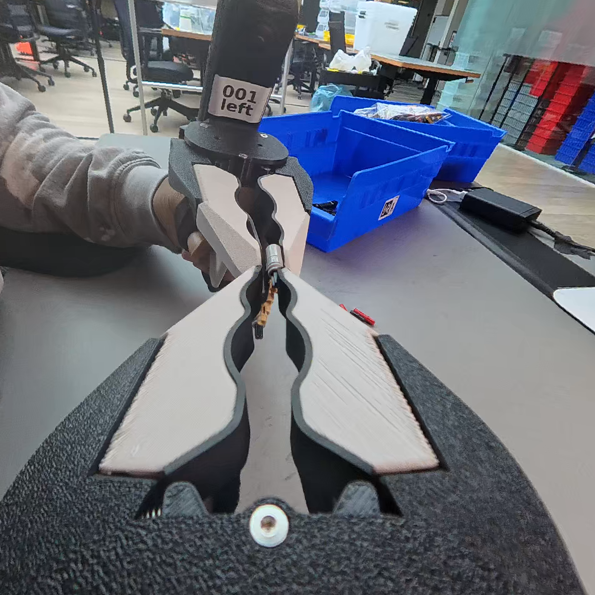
viewer distance to the power adapter at pixel [499, 206]:
58 cm
closest between the point at [519, 185] and the point at [269, 503]:
the point at [269, 503]
camera depth of the point at [6, 41]:
329 cm
the power adapter at pixel [499, 206] → the point at [68, 44] length:
587 cm
